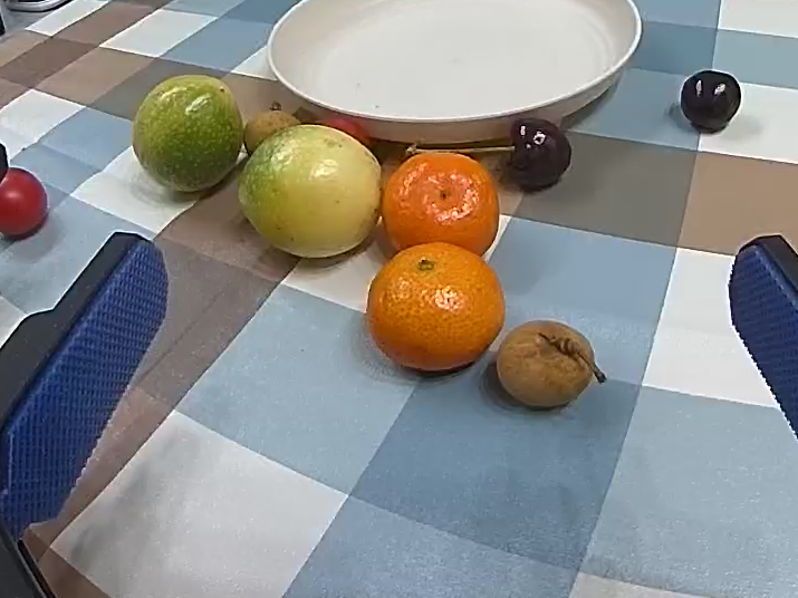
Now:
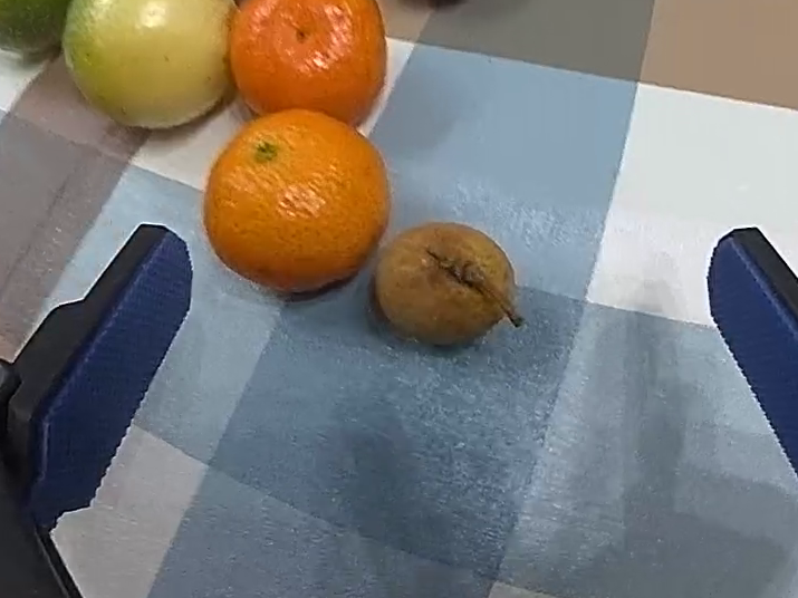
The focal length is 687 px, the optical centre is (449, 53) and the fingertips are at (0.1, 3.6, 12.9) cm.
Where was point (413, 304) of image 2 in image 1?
[526, 370]
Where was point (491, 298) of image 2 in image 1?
[583, 366]
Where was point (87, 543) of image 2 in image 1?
[231, 554]
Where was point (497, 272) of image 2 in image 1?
[586, 351]
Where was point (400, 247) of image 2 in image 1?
[517, 334]
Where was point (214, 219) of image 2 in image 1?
[381, 309]
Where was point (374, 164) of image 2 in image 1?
[496, 283]
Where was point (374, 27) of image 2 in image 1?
[493, 196]
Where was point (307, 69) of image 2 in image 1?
[446, 219]
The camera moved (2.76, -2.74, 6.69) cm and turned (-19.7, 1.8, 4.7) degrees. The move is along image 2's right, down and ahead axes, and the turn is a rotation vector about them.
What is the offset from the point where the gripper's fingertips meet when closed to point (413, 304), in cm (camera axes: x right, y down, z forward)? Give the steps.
In image 1: (526, 370)
Lens distortion: too large to triangulate
Depth ≈ 12.9 cm
Right of the camera ≈ -0.7 cm
Down from the camera ≈ 4.9 cm
Offset = (right, down, depth) − fingertips = (-0.7, 4.9, 12.9) − (0.1, 3.6, 12.9) = (-0.8, 1.3, 0.0) cm
Between the fingers? maybe
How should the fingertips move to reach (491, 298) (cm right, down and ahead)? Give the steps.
In image 1: (583, 366)
Lens distortion: too large to triangulate
Depth ≈ 12.7 cm
Right of the camera ≈ 0.8 cm
Down from the camera ≈ 4.8 cm
Offset = (right, down, depth) − fingertips = (0.8, 4.8, 12.7) − (0.1, 3.6, 12.9) = (0.7, 1.2, -0.2) cm
Between the fingers? maybe
